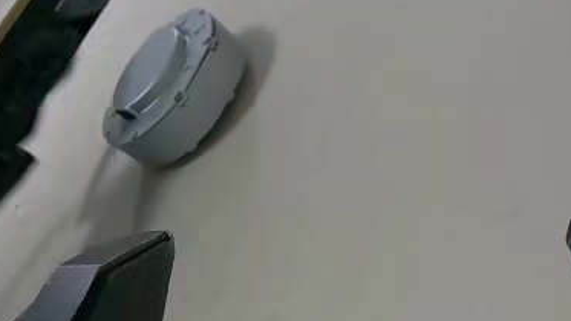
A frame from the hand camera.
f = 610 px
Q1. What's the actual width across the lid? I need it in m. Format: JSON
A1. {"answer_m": 0.084}

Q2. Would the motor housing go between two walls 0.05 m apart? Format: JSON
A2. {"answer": false}

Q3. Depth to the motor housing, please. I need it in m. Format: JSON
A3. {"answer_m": 0.297}

